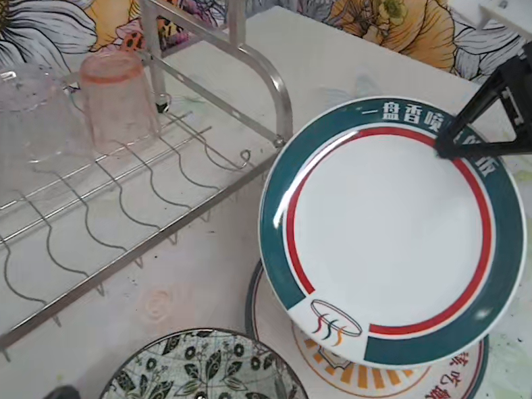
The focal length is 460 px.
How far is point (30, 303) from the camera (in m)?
0.395
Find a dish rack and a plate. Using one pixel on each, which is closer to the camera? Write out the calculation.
Dish rack: pixel (43, 249), depth ≈ 43.8 cm
Plate: pixel (389, 229), depth ≈ 37.3 cm
Compare the depths: 37.3 < 43.8
Closer: plate
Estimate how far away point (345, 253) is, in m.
0.368
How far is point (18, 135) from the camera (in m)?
0.378
